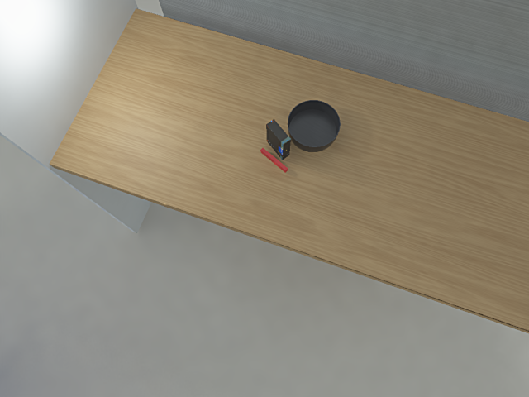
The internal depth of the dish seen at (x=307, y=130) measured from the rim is 4.2 cm.
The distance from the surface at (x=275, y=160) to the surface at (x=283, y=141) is 9.0 cm.
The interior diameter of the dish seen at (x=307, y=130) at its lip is 14.4 cm.
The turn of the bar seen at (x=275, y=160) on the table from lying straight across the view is 42 deg.
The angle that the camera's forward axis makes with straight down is 18 deg.
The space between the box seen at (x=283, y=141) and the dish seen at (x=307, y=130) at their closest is 2.7 cm.
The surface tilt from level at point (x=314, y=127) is 0 deg.
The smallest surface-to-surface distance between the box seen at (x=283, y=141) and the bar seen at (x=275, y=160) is 1.4 cm.
